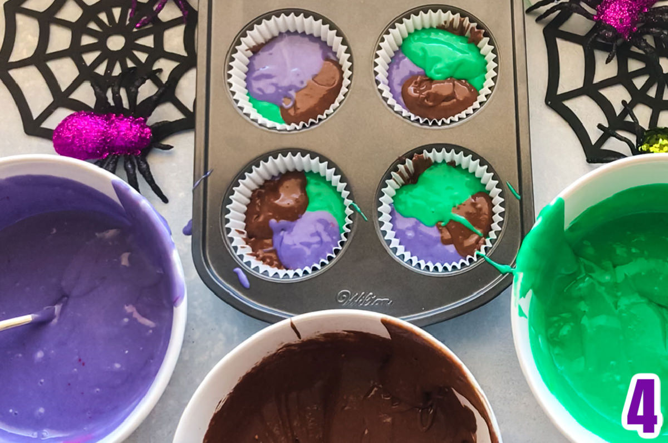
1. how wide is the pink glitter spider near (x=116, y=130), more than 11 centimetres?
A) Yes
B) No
B
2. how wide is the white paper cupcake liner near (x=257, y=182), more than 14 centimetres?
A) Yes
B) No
B
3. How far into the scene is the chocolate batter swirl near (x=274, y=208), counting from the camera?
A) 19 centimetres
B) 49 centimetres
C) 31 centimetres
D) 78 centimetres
B
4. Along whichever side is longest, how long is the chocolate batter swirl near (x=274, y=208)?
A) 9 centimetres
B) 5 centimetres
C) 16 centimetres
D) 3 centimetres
B
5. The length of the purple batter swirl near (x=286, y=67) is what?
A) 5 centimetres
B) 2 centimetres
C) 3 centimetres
A
